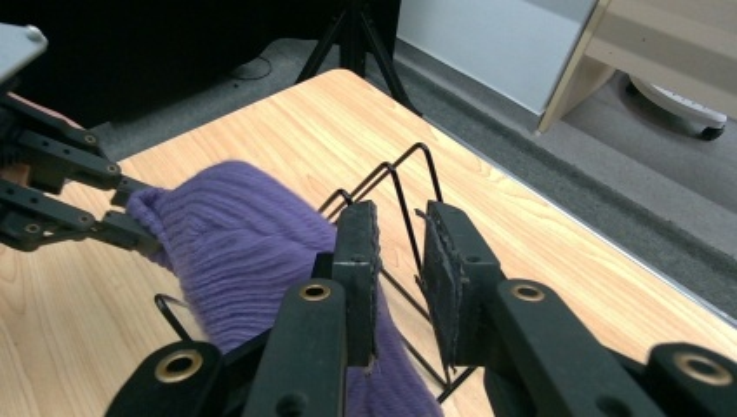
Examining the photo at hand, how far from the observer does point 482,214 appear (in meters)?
0.414

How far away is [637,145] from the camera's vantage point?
1374 mm

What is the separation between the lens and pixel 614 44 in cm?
109.3

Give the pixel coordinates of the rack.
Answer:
(404, 186)

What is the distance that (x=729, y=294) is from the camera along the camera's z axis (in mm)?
1018

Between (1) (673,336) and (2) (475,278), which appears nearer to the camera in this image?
(2) (475,278)

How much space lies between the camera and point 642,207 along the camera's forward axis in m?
1.189

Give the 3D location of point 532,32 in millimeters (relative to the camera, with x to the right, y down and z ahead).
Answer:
(540, -577, 1231)

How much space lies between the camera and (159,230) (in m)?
0.222

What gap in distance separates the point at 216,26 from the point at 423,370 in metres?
1.464

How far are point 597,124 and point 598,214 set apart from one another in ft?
1.503

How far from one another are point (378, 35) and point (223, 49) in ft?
1.990

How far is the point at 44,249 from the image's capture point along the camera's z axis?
1.214ft

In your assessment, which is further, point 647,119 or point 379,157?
point 647,119

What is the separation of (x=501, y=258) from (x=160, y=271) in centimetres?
33.2

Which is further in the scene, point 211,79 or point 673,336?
point 211,79

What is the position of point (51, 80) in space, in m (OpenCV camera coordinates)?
(-0.957, -0.385, 1.133)

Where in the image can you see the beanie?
(242, 252)

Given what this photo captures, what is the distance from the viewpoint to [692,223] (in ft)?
3.783
